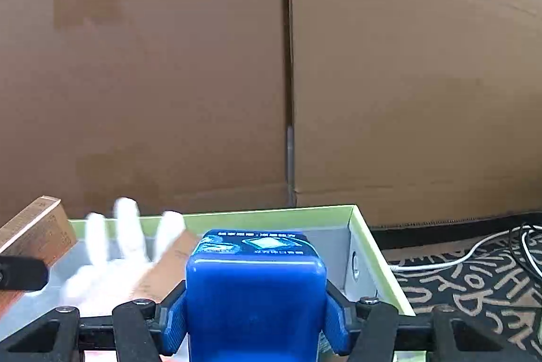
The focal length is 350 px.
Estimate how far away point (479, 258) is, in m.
0.34
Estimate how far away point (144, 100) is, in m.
0.28
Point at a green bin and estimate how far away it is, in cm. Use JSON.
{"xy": [371, 255], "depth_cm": 22.5}
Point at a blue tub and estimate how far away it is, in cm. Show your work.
Position in the image: (256, 302)
Endpoints: (184, 302), (326, 305)
Apparent span = sqrt((326 - 184)^2 + (305 - 302)^2) = 142 px
Real span: about 4.5 cm
Distance = focal length * real span / apparent span = 350 * 4.5 / 142 = 11.1 cm
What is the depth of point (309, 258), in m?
0.11
